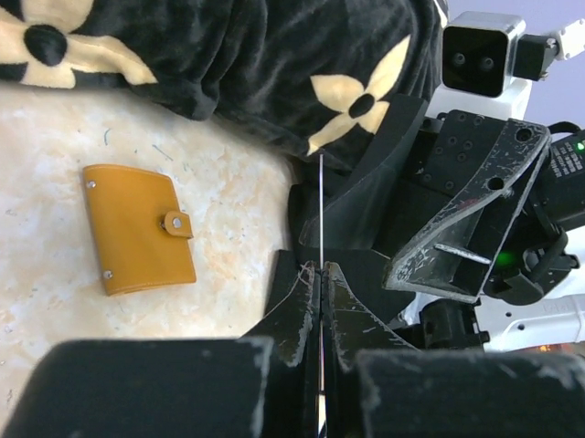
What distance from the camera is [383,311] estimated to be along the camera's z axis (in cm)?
54.9

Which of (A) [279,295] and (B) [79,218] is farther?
(A) [279,295]

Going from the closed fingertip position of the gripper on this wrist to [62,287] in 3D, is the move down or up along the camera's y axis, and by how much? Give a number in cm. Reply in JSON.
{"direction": "down", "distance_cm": 2.8}

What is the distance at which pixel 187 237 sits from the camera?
1.204ft

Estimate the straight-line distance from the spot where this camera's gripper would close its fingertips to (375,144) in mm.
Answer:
112

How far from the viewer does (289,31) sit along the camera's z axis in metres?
0.38

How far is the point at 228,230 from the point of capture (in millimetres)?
430

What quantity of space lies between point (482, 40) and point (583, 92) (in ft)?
1.70

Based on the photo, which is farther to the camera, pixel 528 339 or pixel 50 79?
pixel 528 339

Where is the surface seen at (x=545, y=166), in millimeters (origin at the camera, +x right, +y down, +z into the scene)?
(175, -36, 259)

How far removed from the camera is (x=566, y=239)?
0.954 ft

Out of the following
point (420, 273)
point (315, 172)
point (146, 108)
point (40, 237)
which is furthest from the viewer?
point (315, 172)

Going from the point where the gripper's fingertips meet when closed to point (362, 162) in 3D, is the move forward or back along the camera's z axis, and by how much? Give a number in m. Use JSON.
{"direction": "forward", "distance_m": 0.075}

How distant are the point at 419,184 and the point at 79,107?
0.29 m

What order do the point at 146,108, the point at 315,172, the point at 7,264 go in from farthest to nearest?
the point at 315,172, the point at 146,108, the point at 7,264

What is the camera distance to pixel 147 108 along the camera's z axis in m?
0.41

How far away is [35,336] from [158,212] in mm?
127

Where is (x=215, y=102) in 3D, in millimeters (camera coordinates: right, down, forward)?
(-78, -118, 407)

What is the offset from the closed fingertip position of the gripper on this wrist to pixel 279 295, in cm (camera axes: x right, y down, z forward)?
(-2.5, 6.5, 29.3)

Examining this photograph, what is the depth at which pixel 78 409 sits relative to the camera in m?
0.03

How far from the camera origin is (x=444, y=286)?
0.20 m

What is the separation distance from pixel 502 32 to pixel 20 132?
33.1 centimetres

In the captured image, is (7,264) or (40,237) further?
(40,237)

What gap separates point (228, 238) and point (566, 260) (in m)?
0.32

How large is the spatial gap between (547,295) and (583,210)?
0.13 metres

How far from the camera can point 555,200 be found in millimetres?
258

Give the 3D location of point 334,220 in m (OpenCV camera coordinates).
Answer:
(0.022, 0.001, 0.206)
